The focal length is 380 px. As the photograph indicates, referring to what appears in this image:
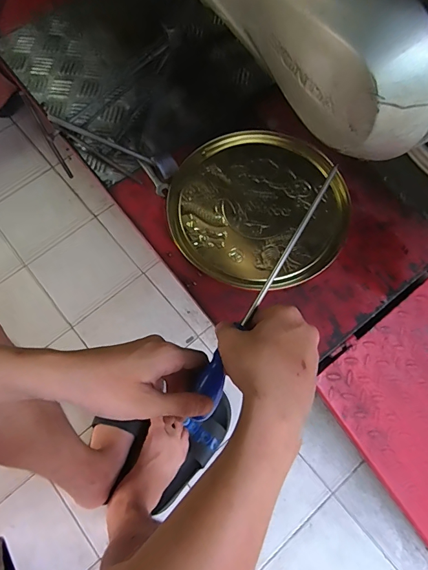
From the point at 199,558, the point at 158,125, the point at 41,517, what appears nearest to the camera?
the point at 199,558

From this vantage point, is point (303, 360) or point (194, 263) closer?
point (303, 360)

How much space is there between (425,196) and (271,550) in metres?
0.650

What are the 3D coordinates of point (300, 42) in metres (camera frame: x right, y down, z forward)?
(0.066, -0.184, 0.286)

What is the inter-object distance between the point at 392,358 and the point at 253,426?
20.29 inches

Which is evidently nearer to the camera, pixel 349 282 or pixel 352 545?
pixel 349 282

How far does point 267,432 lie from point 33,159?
1027 mm

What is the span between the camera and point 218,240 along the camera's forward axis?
1.763 feet

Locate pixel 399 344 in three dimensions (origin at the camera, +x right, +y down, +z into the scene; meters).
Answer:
(0.326, 0.104, 0.663)

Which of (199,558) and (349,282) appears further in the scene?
(349,282)

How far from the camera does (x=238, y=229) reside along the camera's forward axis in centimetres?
54.7

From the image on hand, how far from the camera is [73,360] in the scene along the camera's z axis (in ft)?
0.975

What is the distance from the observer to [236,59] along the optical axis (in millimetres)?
624

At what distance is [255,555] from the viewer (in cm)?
22.0

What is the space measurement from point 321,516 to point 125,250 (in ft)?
2.223

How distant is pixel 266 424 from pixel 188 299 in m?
0.632

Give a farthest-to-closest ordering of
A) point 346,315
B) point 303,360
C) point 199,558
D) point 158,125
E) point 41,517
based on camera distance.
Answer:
point 41,517 > point 158,125 > point 346,315 > point 303,360 > point 199,558

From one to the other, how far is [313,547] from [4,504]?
58.2 centimetres

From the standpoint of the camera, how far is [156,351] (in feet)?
1.046

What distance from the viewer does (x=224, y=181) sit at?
0.573m

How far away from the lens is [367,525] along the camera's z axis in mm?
697

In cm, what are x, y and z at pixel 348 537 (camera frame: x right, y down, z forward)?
(24.7, 46.3, 69.2)

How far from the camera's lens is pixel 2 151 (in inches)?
40.58
